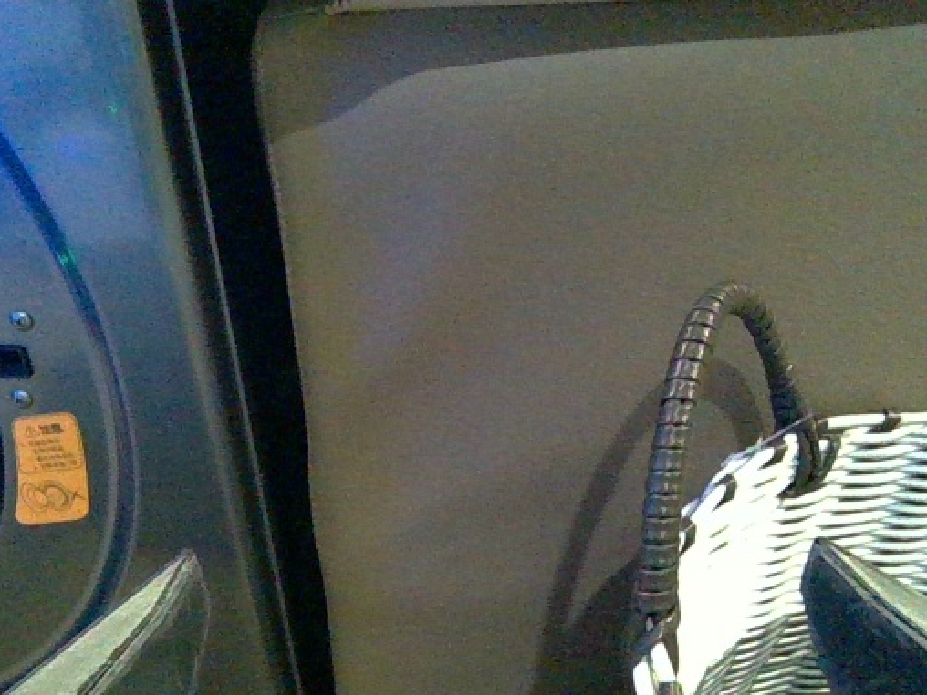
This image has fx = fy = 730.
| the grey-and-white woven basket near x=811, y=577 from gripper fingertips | 4.4 cm |
